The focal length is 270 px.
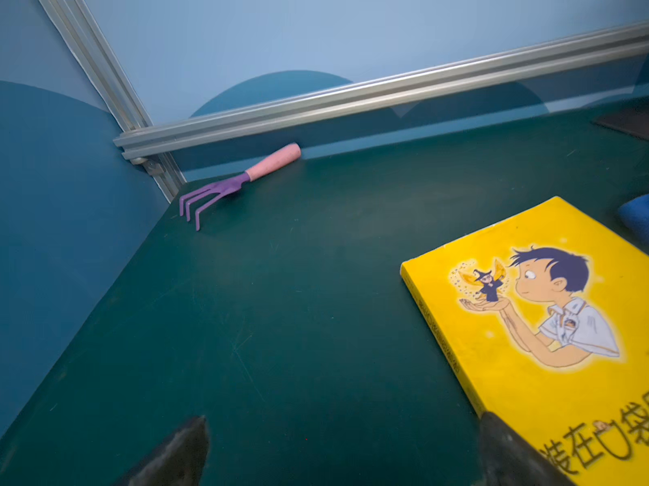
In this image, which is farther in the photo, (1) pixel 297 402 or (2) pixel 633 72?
(2) pixel 633 72

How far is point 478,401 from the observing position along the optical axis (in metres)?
0.150

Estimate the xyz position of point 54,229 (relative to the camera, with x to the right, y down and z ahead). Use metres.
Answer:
(-0.308, -0.015, 0.337)

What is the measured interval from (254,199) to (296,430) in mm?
289

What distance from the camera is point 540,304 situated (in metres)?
0.177

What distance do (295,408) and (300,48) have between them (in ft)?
1.421

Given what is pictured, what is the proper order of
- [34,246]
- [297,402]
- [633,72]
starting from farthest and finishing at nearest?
[633,72] → [34,246] → [297,402]

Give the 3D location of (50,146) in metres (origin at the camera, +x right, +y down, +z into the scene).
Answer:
(-0.321, -0.107, 0.349)

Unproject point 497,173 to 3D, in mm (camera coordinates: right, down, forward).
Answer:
(203, -76, 307)

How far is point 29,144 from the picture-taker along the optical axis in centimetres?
32.8

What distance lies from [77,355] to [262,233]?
0.651ft

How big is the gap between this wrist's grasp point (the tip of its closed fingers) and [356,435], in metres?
0.089

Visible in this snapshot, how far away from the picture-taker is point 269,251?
0.999 ft

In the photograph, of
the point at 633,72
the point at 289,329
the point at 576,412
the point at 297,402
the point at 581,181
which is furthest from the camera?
the point at 633,72

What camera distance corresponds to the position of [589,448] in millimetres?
122

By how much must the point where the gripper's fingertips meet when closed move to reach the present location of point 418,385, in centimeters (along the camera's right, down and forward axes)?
(5.5, 3.5, 7.8)

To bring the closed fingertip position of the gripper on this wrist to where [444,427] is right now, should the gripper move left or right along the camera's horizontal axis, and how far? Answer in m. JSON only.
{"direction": "right", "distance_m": 0.063}

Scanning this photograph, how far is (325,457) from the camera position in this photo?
0.157 m

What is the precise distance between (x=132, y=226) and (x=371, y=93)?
0.404m

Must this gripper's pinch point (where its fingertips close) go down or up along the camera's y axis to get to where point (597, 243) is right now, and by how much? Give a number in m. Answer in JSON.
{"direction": "up", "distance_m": 0.053}

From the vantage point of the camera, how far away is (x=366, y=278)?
0.245 metres

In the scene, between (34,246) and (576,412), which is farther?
(34,246)

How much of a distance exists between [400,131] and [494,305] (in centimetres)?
32.1

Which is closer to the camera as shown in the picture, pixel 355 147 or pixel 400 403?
pixel 400 403

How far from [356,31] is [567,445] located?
0.466 meters

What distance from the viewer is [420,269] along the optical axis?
0.724 ft

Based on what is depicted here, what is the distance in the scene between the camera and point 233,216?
1.224ft
